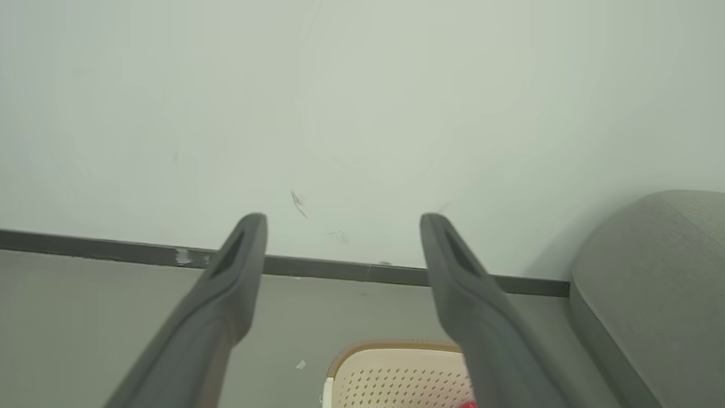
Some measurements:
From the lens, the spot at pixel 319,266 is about 73.2 cm away.
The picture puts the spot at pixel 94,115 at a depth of 51.7 cm.
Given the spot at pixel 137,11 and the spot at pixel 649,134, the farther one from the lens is the spot at pixel 649,134.
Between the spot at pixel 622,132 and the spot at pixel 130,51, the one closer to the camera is the spot at pixel 130,51.
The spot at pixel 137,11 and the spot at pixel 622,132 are 72.0 cm apart.
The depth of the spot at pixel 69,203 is 60.1 cm.
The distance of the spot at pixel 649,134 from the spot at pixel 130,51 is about 77.9 cm.
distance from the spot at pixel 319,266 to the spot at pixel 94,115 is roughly 43.4 cm
